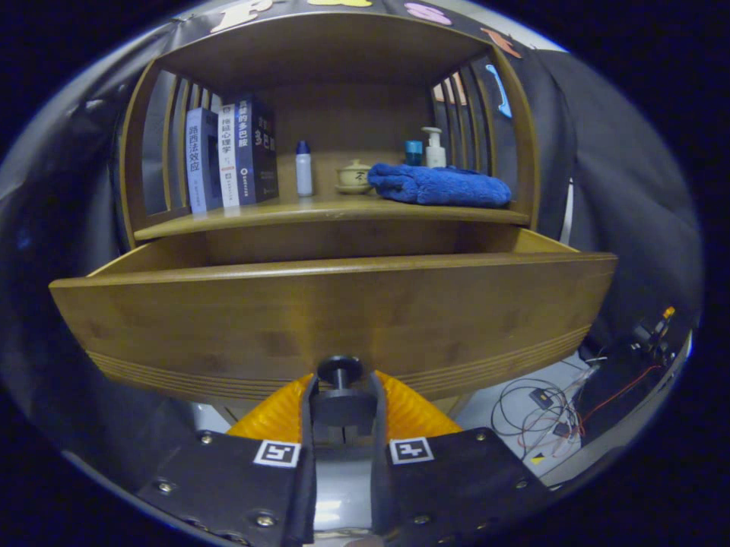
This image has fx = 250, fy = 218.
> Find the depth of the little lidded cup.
0.449 m.
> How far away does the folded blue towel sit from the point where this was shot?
0.271 m.
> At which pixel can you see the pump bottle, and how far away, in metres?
(435, 148), 0.464 m
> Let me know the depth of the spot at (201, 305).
0.118 m.
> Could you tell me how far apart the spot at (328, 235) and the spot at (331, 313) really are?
0.291 m.
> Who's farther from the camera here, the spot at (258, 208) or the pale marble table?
I can't find the pale marble table in this picture.
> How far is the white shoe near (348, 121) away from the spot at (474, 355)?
I don't see the white shoe anywhere in the frame.
